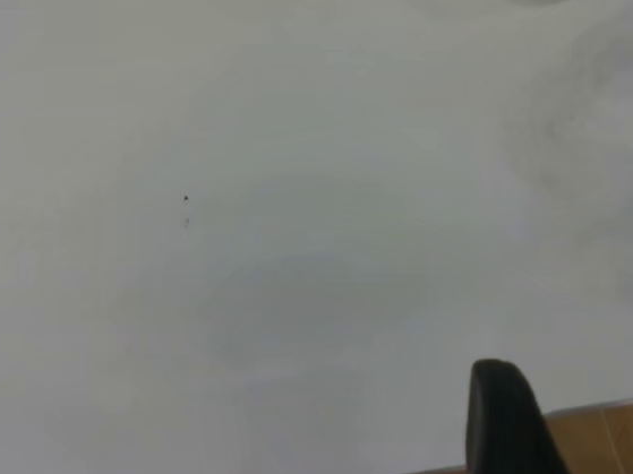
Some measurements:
Tell me the distance between the wooden floor @ (629,459) and the point at (11,371).
(A) 5140 millimeters
(B) 1139 millimeters
(C) 3110 millimeters
(D) 1882 millimeters
Answer: (B) 1139 millimeters
Tell me the distance between the point at (116,7) and the point at (422,279).
(A) 212 millimeters
(B) 385 millimeters
Answer: (B) 385 millimeters
Tell me the distance between the point at (82,41) and the point at (367,381).
(A) 245 millimeters
(B) 657 millimeters
(C) 401 millimeters
(D) 1076 millimeters
Answer: (C) 401 millimeters
Tell me the distance between the point at (558,44) and the point at (202,123).
(A) 99 millimeters
(B) 315 millimeters
(C) 56 millimeters
(D) 177 millimeters
Answer: (B) 315 millimeters
Tell me the distance from the camera to the wooden floor @ (629,459).
(A) 2319 millimeters
(B) 1260 millimeters
Answer: (B) 1260 millimeters
Range to the point at (558,44)?
(A) 604 millimeters
(B) 326 millimeters
Answer: (A) 604 millimeters
how much further back is the point at (202,123) compared to the point at (367,381)
(A) 108 millimeters
(B) 60 millimeters
(C) 192 millimeters
Answer: (A) 108 millimeters
I'd like the distance from the camera to the point at (116,7).
(A) 1222 millimeters
(B) 654 millimeters
Answer: (B) 654 millimeters
